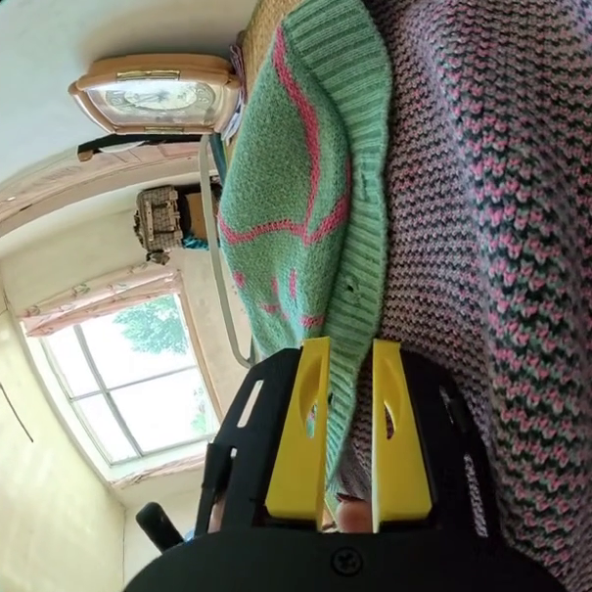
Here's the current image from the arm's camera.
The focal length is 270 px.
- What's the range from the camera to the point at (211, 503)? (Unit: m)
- The point at (211, 503) lies at roughly 0.058 m from the camera.
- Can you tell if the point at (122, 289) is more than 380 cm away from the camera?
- Nope.
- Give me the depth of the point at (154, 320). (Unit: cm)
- The z-distance from the camera to the point at (154, 320) is 291.4 cm.
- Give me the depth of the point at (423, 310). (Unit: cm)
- The estimated depth of the point at (423, 310) from the camera is 11.7 cm.
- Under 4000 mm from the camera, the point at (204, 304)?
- Yep.
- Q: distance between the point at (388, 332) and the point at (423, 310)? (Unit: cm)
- The vector from the point at (388, 332) to the point at (423, 310) has a length of 2.5 cm.
